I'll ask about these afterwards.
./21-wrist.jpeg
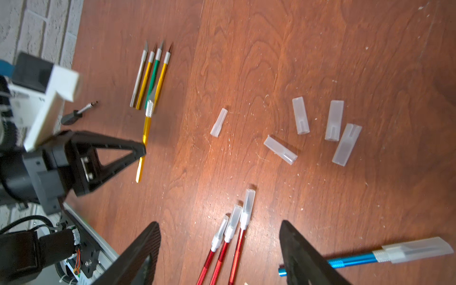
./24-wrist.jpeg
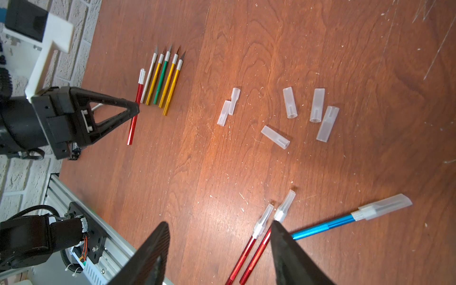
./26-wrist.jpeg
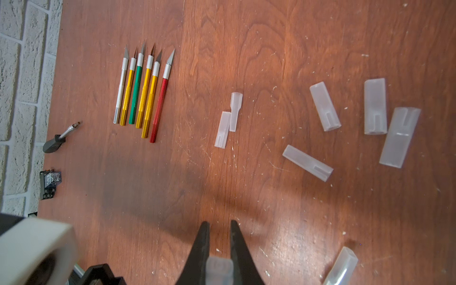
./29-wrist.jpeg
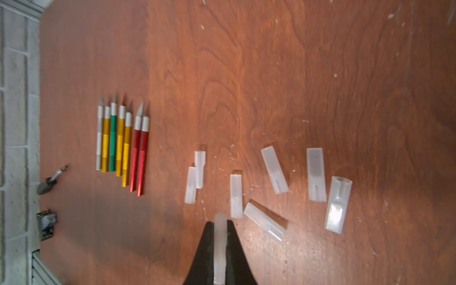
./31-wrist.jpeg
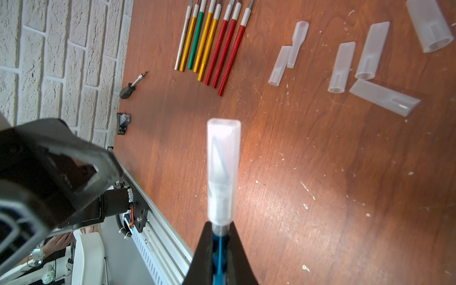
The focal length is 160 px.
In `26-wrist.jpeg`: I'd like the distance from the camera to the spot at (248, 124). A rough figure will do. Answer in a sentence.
I'd estimate 18cm.
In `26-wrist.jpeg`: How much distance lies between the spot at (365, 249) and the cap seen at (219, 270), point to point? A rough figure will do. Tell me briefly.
13cm
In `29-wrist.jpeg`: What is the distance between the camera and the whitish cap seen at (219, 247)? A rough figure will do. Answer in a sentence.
It's 7cm away.
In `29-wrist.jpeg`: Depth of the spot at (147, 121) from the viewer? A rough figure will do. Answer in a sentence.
Its depth is about 24cm.
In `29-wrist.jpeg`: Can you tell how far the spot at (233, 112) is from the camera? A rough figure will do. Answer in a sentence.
It's roughly 18cm from the lens.
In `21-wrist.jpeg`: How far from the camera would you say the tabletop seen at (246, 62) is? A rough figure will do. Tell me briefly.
Looks like 23cm.
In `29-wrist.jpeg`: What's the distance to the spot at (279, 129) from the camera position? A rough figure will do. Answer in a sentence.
Its depth is about 15cm.
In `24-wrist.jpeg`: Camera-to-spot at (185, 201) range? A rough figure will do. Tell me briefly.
Estimated at 29cm.
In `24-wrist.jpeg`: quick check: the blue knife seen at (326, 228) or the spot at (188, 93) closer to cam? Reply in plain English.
The blue knife seen at (326, 228), by the look of it.
